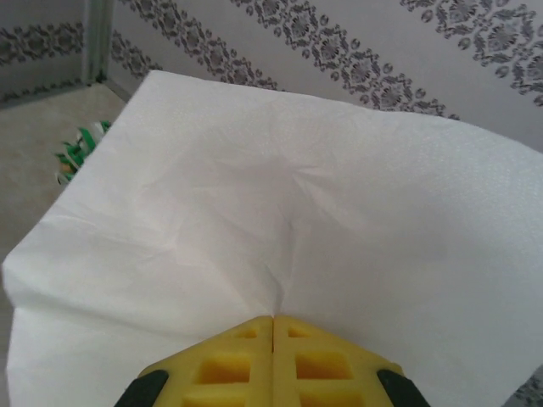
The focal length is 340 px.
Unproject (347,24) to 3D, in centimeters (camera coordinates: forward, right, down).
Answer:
(48.5, 11.1, -26.8)

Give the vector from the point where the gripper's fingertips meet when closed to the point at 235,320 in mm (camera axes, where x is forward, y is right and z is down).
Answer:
(14, -12, 1)

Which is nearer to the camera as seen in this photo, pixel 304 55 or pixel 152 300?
pixel 152 300

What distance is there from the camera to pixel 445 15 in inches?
16.68

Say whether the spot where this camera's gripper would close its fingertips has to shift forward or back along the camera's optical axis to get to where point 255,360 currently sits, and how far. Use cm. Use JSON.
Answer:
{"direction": "back", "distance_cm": 2.6}

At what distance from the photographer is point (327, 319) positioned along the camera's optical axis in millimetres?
110

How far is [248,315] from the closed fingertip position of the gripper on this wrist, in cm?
1.6

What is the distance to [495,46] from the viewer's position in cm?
41.4

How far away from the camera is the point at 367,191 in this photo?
127 millimetres

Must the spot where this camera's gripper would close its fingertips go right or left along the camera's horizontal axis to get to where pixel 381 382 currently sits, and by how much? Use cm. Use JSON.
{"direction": "right", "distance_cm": 1.9}

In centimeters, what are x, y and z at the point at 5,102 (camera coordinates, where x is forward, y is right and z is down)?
(65.6, -52.9, -20.9)

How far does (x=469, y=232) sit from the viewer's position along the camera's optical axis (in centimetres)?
11.9

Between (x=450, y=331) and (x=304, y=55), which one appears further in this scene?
(x=304, y=55)

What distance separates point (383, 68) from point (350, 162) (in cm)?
42.8

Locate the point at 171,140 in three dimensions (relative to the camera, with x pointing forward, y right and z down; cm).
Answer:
(13.3, -4.0, -2.7)

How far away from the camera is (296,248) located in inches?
4.65

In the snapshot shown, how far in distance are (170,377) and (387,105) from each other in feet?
1.73

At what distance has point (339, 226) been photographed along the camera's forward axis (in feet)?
0.41

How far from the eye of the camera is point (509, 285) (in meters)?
0.11

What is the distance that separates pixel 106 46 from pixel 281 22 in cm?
43.9

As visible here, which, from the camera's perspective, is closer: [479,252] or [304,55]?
[479,252]

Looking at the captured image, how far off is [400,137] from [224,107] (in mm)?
71

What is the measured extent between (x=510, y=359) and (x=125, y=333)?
125 millimetres

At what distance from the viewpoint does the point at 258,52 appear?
57.4 centimetres

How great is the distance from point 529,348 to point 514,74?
1.446 ft
